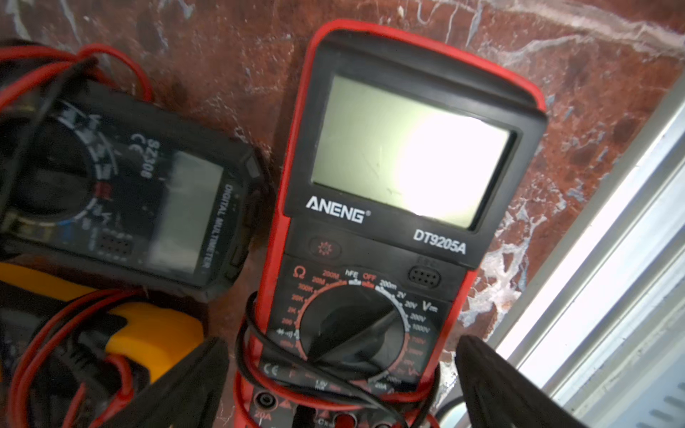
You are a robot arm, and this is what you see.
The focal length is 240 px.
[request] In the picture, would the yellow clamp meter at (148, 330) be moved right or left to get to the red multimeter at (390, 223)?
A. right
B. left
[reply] A. right
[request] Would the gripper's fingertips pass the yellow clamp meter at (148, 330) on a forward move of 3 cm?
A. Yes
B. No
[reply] A. Yes
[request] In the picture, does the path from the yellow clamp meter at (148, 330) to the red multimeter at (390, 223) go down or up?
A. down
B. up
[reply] B. up
